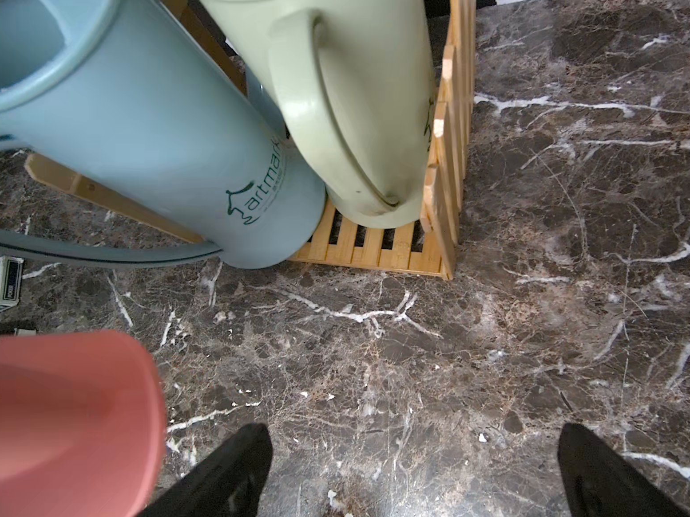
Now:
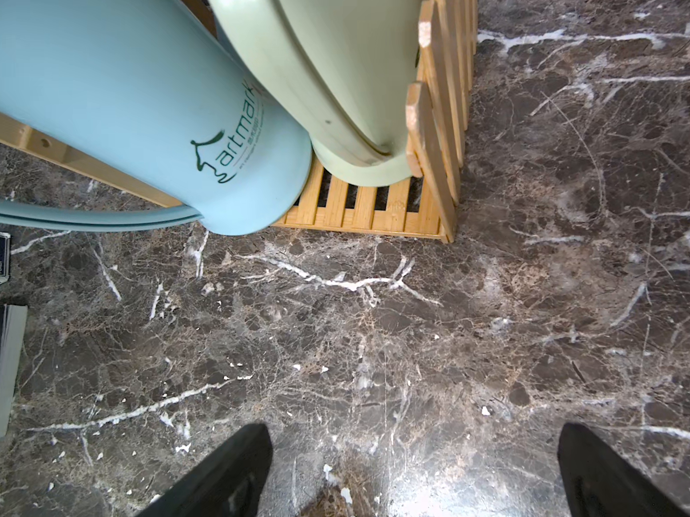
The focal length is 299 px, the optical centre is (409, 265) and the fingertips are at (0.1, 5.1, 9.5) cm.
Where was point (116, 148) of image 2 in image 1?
[160, 196]
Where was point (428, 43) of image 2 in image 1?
[441, 134]
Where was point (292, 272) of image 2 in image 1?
[302, 303]
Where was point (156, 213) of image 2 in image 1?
[180, 250]
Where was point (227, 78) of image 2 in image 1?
[258, 137]
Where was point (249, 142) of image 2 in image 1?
[274, 189]
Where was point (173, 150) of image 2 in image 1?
[207, 197]
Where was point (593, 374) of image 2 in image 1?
[579, 404]
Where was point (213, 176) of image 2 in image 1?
[240, 219]
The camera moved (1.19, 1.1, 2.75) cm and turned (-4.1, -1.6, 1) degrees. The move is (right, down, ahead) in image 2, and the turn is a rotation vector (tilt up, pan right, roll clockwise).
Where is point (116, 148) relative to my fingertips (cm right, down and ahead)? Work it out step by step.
Match in image 1: (160, 196)
Lens distortion: small
Without the rotation = (160, 196) rotated by (4.1, 1.6, -1) degrees = (168, 179)
Parallax in x = 168 − 116 = 52 px
Pixels from centre = 168 − 409 = -241 px
Depth = (focal length × move right − pixels from centre × move ahead) / parallax = (299 × 1.19 − (-241) × 2.75) / 52 = (355.81 − (-662.75)) / 52 = 1018.56 / 52 = 19.6 cm
Right of the camera ≈ -19.3 cm
Down from the camera ≈ -7.2 cm
From the fingertips = (right, down, depth) − fingertips = (-19.3, -7.2, 19.6) − (0.1, 5.1, 9.5) = (-19.4, -12.3, 10.1) cm
Is that point where the fingertips would close? no
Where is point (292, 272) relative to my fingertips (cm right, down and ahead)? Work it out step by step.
Match in image 1: (302, 303)
Lens distortion: small
Without the rotation = (302, 303) rotated by (4.1, 1.6, -1) degrees = (312, 283)
Parallax in x = 312 − 292 = 20 px
Pixels from centre = 312 − 409 = -97 px
Depth = (focal length × move right − pixels from centre × move ahead) / parallax = (299 × 1.19 − (-97) × 2.75) / 20 = (355.81 − (-266.75)) / 20 = 622.56 / 20 = 31.1 cm
Right of the camera = (x − centre x) × depth / focal length = (292 − 409) × 31.1 / 299 = -12.2 cm
Down from the camera = (y − centre y) × depth / focal length = (272 − 265) × 31.1 / 299 = 0.7 cm
From the fingertips = (right, down, depth) − fingertips = (-12.2, 0.7, 31.1) − (0.1, 5.1, 9.5) = (-12.3, -4.4, 21.6) cm
Is that point where the fingertips would close? no
